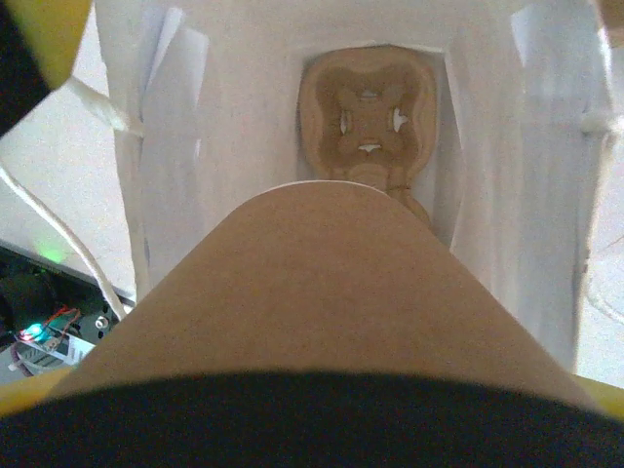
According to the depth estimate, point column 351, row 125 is 331 mm from the camera.
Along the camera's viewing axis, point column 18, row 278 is 422 mm out.
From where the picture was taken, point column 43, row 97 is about 71 mm away.
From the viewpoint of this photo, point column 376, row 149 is 327 mm away.
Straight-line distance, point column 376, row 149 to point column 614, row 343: 280 mm.
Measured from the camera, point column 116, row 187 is 408 mm away.
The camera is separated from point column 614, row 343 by 346 mm.
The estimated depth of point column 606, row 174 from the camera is 319 mm.
